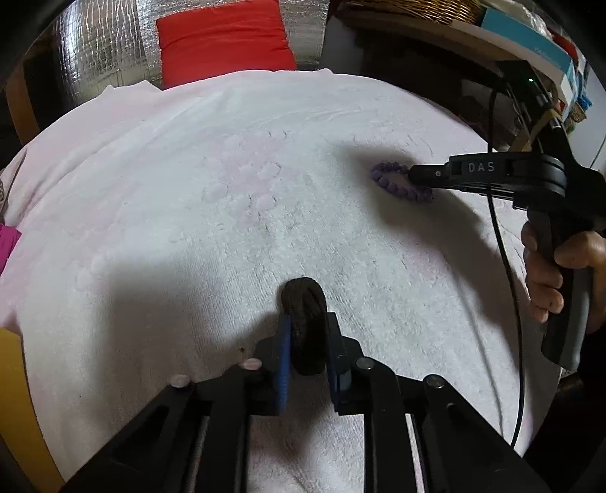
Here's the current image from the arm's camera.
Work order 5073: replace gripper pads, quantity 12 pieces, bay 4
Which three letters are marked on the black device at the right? DAS
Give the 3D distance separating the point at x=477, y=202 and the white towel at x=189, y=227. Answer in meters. 0.301 meters
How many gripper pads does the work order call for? 12 pieces
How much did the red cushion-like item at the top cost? Can't tell from the photo
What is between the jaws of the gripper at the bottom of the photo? A dark, rounded oblong object
